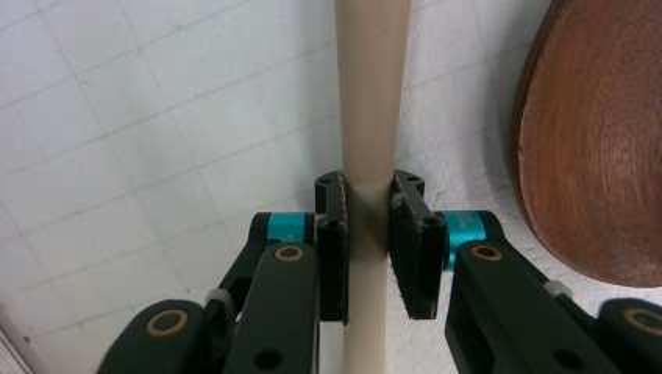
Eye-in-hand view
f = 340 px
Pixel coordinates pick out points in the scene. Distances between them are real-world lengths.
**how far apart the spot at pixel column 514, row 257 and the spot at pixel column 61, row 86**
~0.136 meters.

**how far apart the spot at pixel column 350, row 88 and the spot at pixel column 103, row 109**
~0.083 meters.

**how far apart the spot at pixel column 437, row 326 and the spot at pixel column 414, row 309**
~0.058 meters.

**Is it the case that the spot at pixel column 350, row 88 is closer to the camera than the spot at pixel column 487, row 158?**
Yes.

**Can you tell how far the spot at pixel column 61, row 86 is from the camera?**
~0.107 meters.

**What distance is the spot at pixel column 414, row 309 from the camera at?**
~0.075 meters.

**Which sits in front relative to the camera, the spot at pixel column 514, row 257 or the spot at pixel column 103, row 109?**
The spot at pixel column 514, row 257.

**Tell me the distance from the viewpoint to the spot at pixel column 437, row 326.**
~0.124 meters.

